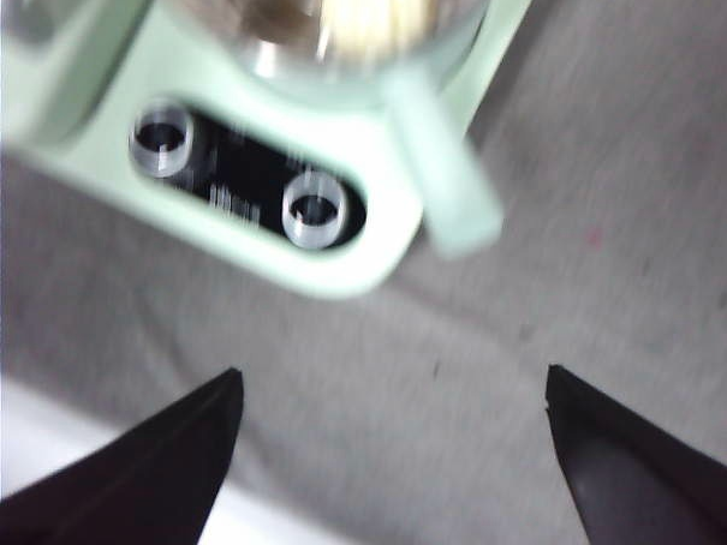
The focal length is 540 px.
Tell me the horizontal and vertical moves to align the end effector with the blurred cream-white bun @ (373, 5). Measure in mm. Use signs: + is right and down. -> (-9, -87)
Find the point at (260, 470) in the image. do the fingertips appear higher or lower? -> higher
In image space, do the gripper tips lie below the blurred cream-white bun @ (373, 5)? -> yes
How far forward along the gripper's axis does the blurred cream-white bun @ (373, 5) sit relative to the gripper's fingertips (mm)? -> 143
